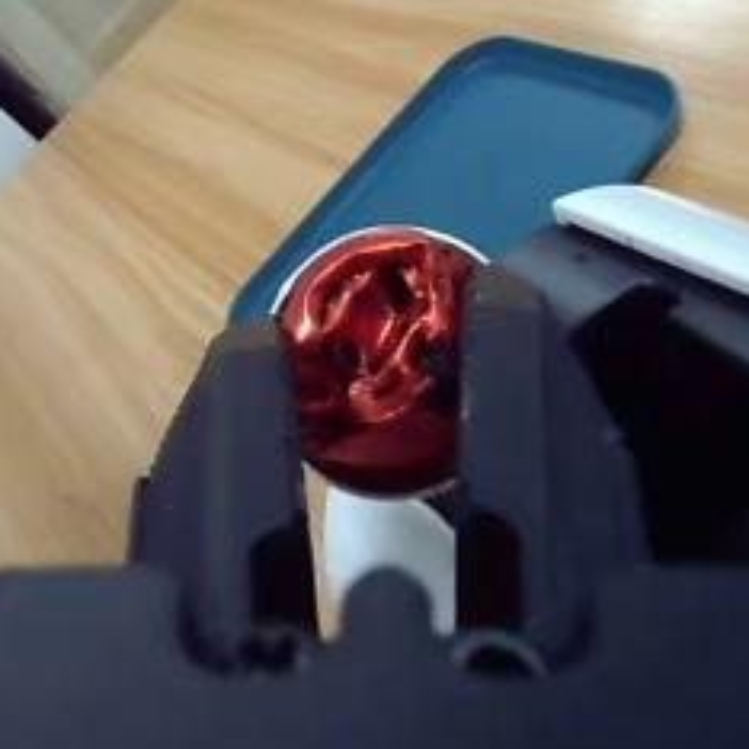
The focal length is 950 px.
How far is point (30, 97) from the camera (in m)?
1.059
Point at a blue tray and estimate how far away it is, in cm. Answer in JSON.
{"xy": [520, 126], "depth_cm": 52.1}
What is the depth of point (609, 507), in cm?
7.9
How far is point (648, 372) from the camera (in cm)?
13.2
